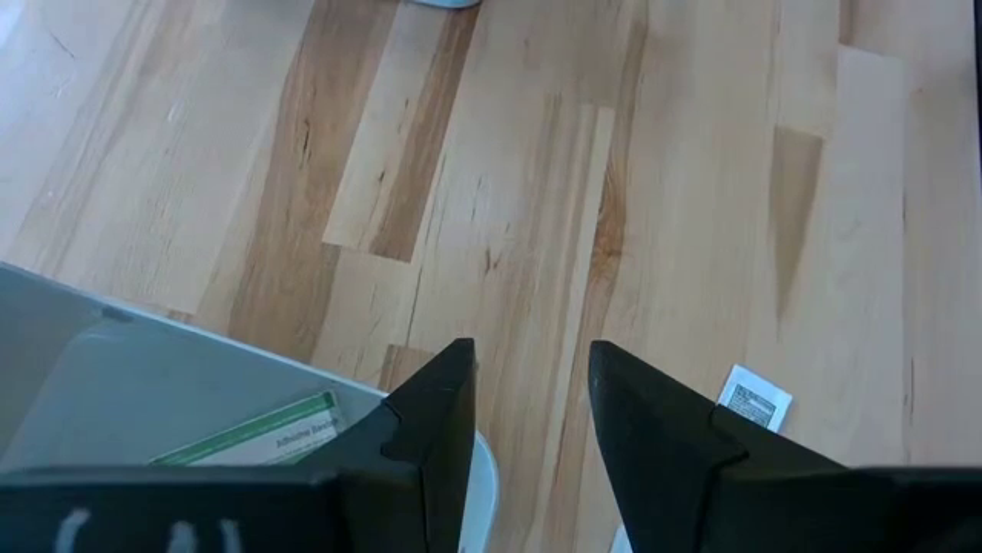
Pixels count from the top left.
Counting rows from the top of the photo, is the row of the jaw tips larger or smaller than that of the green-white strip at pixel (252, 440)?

The row number is smaller for the jaw tips.

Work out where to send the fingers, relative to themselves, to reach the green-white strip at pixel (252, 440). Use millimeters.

In gripper coordinates, the offset from the fingertips to the green-white strip at pixel (252, 440) is 114 mm to the left, 81 mm down and 78 mm forward.

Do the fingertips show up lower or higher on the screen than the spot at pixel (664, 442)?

The fingertips are higher in the 2D image.

